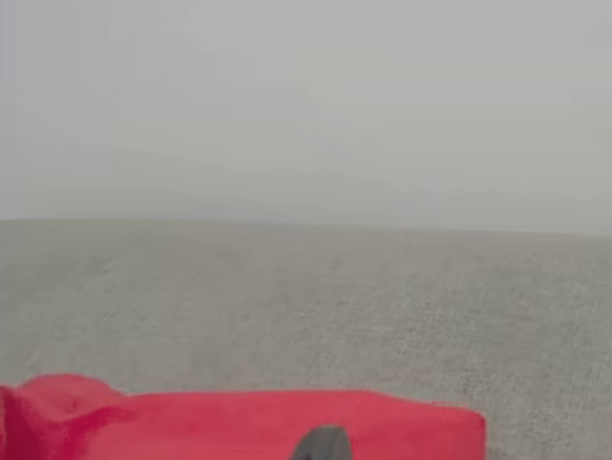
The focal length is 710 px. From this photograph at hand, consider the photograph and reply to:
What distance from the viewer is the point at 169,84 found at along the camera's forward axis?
71.6cm

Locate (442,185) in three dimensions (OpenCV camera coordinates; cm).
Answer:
(12.2, -4.1, 63.7)

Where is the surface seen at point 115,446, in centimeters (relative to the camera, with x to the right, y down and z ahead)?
(-6.0, 7.0, 24.2)

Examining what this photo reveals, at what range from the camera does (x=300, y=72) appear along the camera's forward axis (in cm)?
64.9

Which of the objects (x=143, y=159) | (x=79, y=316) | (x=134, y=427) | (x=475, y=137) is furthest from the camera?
(x=143, y=159)

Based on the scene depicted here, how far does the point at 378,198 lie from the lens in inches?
26.54

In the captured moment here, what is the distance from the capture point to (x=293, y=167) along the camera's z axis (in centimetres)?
70.0

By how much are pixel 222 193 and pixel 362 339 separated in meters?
0.416

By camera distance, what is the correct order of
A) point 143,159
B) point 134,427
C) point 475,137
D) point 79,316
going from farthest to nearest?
point 143,159 → point 475,137 → point 79,316 → point 134,427

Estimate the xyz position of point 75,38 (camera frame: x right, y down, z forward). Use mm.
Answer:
(-201, -170, 735)

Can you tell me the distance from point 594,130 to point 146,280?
1.161 ft

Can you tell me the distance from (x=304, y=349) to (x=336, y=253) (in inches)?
4.31

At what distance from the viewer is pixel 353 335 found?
361mm

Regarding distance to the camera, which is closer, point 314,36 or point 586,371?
point 586,371

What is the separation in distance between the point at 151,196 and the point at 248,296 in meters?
0.392

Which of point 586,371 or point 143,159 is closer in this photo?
point 586,371

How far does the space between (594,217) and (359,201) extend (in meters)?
0.219

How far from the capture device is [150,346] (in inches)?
15.67

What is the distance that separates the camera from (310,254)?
463 mm

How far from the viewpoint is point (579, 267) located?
379 millimetres

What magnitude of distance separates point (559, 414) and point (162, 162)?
564 millimetres

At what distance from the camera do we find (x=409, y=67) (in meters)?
0.601

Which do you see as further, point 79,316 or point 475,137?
point 475,137
